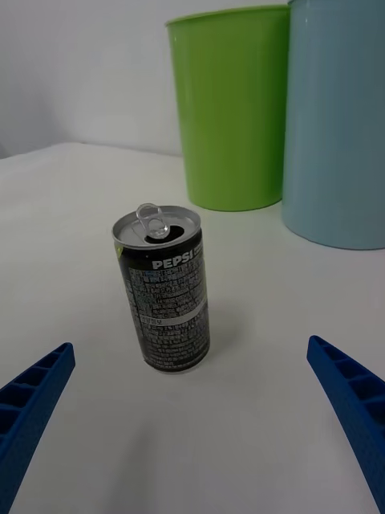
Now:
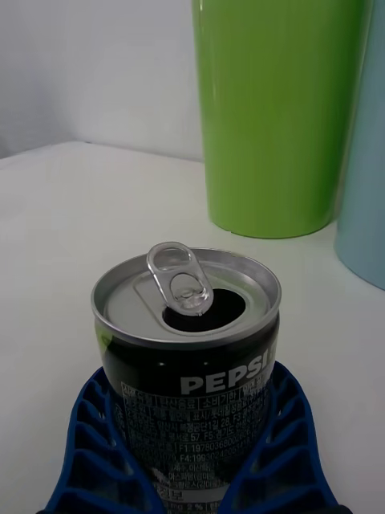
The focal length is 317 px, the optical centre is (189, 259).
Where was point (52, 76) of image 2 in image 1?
[50, 84]
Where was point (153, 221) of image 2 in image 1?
[143, 202]
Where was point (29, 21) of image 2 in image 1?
[30, 35]
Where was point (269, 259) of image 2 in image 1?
[232, 225]
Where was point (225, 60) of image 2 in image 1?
[194, 77]
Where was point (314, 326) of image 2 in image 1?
[257, 263]
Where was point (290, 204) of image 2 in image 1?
[247, 183]
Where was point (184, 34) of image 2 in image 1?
[167, 50]
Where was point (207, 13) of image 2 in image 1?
[179, 43]
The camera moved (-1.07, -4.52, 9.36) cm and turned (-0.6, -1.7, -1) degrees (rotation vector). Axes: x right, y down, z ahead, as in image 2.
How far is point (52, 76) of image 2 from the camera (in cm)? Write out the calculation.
Match in image 1: (50, 84)
Lens distortion: small
With the camera's turn undone = (50, 84) rotated by (0.6, 1.7, 1) degrees = (63, 80)
Shift in x = 63 − 52 = 11 px
Pixels from centre = 63 − 189 = -126 px
Depth = (focal length × move right − pixels from centre × move ahead) ÷ shift = (317 × (-1.07) − (-126) × 9.36) ÷ 11 = (-339.19 − (-1179.36)) ÷ 11 = 840.17 ÷ 11 = 76.4 cm
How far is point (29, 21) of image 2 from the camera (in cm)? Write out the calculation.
Match in image 1: (30, 35)
Lens distortion: too large to triangulate
Depth ≈ 71.2 cm
